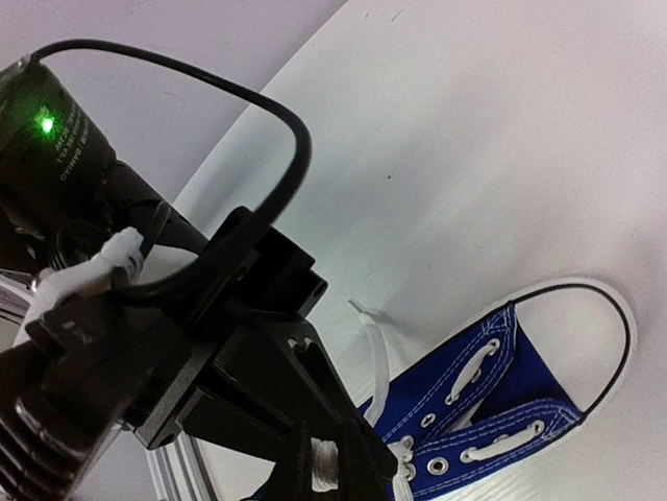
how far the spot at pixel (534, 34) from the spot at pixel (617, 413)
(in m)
0.319 meters
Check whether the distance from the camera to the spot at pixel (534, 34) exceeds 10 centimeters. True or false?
True
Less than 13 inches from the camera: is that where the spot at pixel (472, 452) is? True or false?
True
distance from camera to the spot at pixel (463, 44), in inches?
12.1 inches
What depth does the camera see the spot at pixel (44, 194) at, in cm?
10.2 centimeters
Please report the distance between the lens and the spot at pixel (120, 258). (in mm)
77 millimeters
